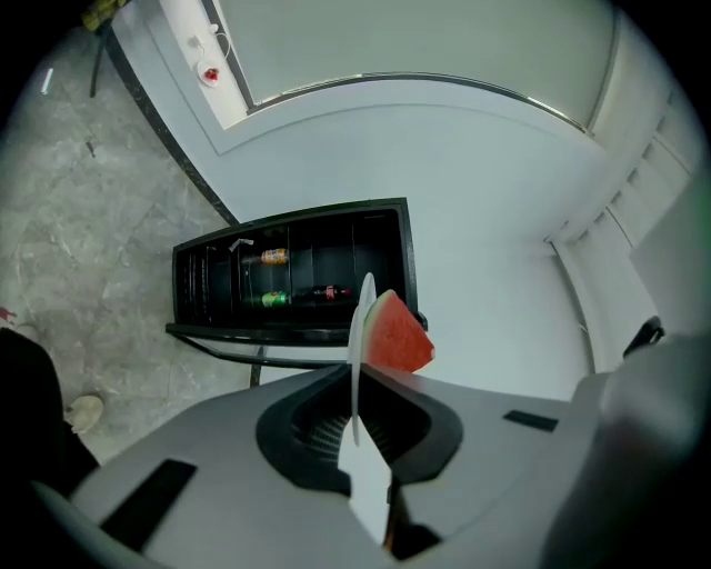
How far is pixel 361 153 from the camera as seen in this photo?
0.628m

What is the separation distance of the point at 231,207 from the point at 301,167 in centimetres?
54.7

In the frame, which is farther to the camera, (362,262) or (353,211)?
(362,262)

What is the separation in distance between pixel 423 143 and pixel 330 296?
2.510 ft

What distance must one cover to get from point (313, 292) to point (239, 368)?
0.703m

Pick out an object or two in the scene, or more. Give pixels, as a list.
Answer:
- wedge (394,333)
- plate (357,333)
- fridge (294,272)

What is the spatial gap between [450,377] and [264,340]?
798 mm

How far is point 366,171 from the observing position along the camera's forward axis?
706 millimetres

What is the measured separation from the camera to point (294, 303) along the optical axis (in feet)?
2.106

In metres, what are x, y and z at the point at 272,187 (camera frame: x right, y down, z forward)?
(-0.437, -0.512, 0.759)

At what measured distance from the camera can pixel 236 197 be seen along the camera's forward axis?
788mm

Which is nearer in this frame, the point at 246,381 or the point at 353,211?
the point at 353,211

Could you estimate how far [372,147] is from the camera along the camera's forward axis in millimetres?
600

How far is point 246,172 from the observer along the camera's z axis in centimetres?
66.2

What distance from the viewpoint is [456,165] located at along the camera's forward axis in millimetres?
632

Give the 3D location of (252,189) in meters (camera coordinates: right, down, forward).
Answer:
(-0.559, -0.516, 0.756)

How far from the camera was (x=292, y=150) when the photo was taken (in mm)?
598

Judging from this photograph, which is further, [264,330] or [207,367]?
[207,367]
